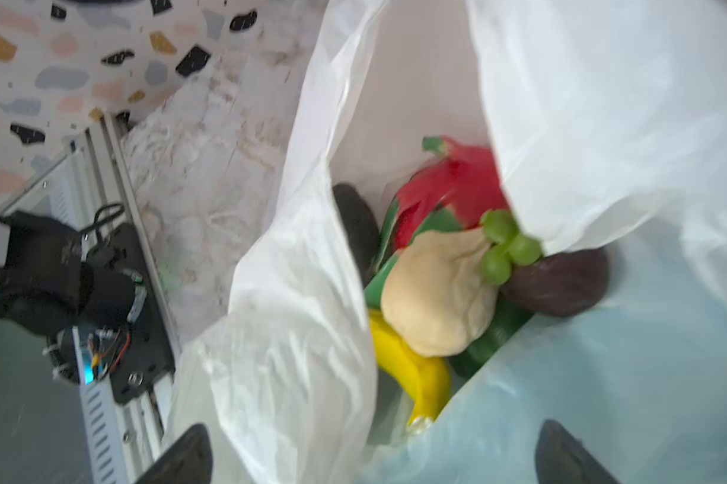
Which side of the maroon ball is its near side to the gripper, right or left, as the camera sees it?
Left
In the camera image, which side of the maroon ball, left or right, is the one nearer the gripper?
Left
